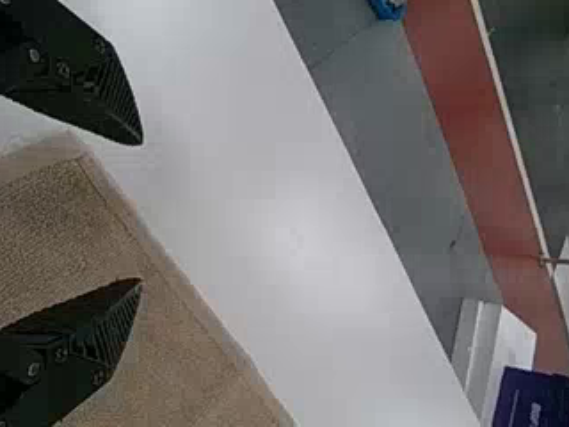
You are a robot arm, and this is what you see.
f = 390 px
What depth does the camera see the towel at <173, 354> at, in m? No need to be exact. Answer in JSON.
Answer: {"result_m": 0.25}
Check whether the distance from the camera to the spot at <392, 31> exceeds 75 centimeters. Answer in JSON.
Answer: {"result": true}
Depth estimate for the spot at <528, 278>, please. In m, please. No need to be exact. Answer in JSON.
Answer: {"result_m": 2.91}
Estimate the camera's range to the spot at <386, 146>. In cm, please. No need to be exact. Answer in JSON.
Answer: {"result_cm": 175}
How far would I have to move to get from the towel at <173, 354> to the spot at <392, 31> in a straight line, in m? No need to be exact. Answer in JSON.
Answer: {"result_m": 1.89}
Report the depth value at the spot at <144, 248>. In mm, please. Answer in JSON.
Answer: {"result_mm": 237}
